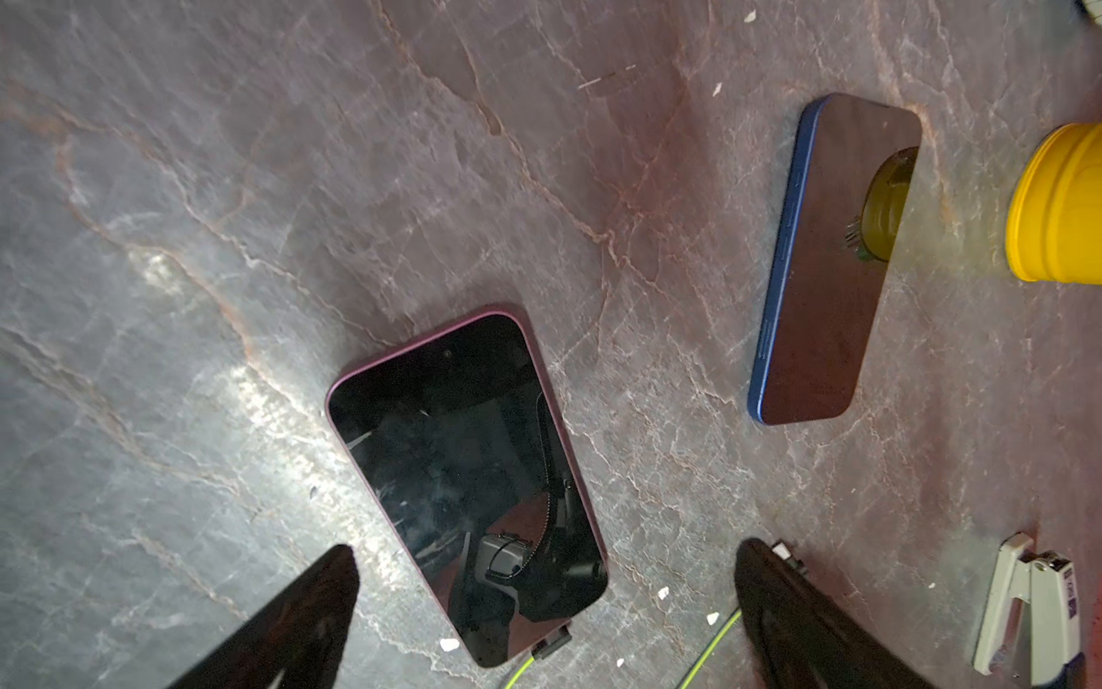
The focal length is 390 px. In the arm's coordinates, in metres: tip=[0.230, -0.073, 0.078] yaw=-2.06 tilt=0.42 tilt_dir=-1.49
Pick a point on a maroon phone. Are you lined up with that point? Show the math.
Maroon phone: pixel (465, 477)
Spot straight below the gripper: (492, 441)
Error right in the picture ≈ -0.011 m
Error up in the picture ≈ -0.014 m
Picture right, in the arm's axes = (cos(yaw), sin(yaw)) = (cos(-2.06), sin(-2.06)) = (-0.470, -0.883)
Picture up, in the arm's axes = (-sin(yaw), cos(yaw)) = (0.883, -0.470)
Move = error right × picture right + error up × picture up = -0.011 × (-0.470, -0.883) + (-0.014) × (0.883, -0.470) = (-0.007, 0.016) m
Target = tip + move = (0.230, -0.073) + (-0.007, 0.016) = (0.223, -0.057) m
Distance to move = √((-0.007)² + 0.016²) = 0.017 m
Lined up (within 0.02 m)? 0.017 < 0.02, so yes
